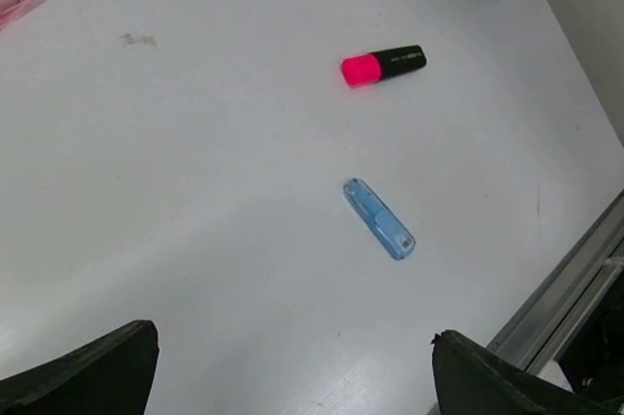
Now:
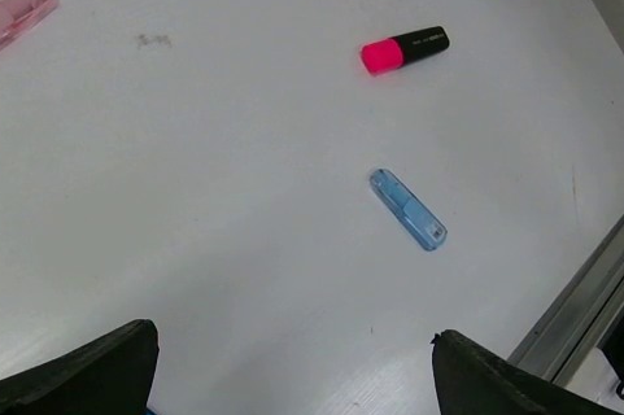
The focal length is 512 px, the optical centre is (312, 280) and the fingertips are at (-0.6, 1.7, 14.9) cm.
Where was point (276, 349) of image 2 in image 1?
[248, 348]
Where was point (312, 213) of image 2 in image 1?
[286, 217]
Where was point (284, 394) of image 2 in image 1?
[252, 392]
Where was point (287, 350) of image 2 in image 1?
[257, 349]
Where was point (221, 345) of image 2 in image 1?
[193, 342]
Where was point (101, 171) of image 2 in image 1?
[81, 165]
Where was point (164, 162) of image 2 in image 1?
[144, 159]
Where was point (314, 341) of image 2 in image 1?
[283, 342]
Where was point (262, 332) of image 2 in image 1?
[235, 331]
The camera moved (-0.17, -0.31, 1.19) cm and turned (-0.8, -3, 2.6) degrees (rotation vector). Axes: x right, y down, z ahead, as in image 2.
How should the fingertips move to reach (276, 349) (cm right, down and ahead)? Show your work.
Match in image 1: (248, 348)
Lens distortion: small
Without the rotation = (248, 348) rotated by (0.8, 3, -2.6) degrees = (278, 343)
Disparity in y = 343 - 349 = -6 px, too small to triangulate
Estimated depth ≈ 37.1 cm
Right of the camera = (x - centre x) · depth / focal length = (276 - 312) · 37.1 / 512 = -2.6 cm
Down from the camera = (y - centre y) · depth / focal length = (349 - 280) · 37.1 / 512 = 5.0 cm
Offset = (right, down, depth) - fingertips = (-2.6, 5.0, 37.1) - (-0.6, 1.7, 14.9) = (-2.0, 3.3, 22.2) cm
Between the fingers? no
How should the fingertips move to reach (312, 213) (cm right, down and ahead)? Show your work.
Match in image 1: (286, 217)
Lens distortion: small
Without the rotation = (286, 217) rotated by (0.8, 3, -2.6) degrees = (310, 210)
Disparity in y = 210 - 213 = -3 px, too small to triangulate
Estimated depth ≈ 40.4 cm
Right of the camera = (x - centre x) · depth / focal length = (312 - 312) · 40.4 / 512 = 0.0 cm
Down from the camera = (y - centre y) · depth / focal length = (213 - 280) · 40.4 / 512 = -5.3 cm
Offset = (right, down, depth) - fingertips = (0.0, -5.3, 40.4) - (-0.6, 1.7, 14.9) = (0.6, -7.0, 25.5) cm
Between the fingers? no
